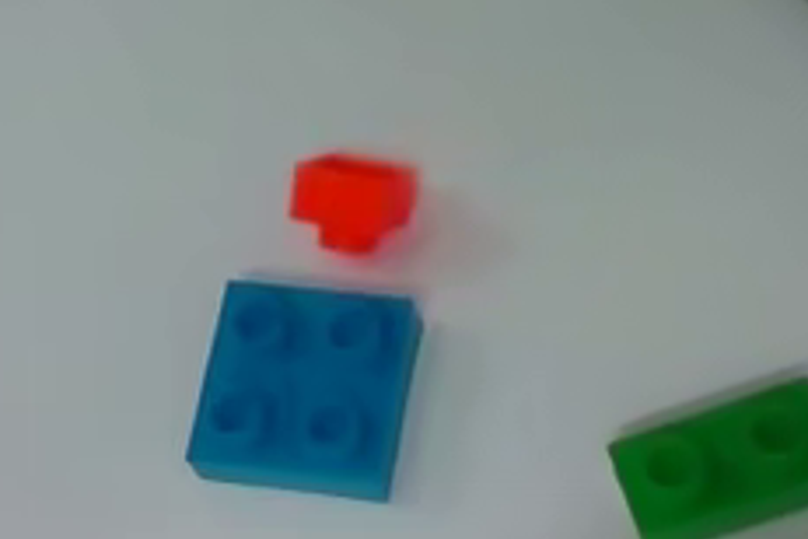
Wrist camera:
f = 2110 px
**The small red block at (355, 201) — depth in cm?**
approximately 33.7 centimeters

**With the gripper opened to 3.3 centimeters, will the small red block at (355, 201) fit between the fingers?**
yes

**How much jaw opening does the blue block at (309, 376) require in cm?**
approximately 3.1 centimeters

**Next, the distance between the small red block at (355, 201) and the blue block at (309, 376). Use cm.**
approximately 2.9 centimeters

